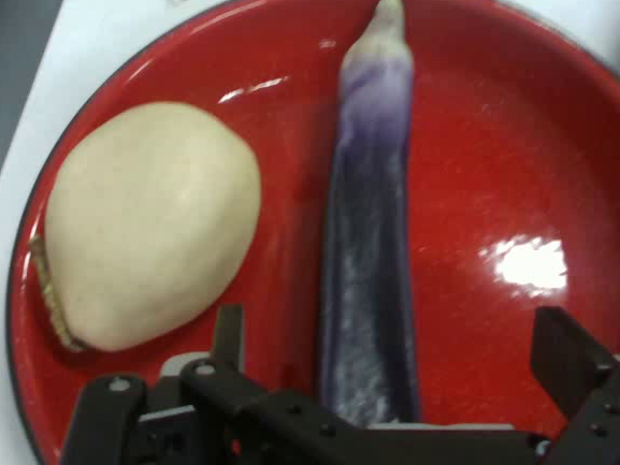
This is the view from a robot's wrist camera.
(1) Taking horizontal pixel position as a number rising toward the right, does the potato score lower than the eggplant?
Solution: yes
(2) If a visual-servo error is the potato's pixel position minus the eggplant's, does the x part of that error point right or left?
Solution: left
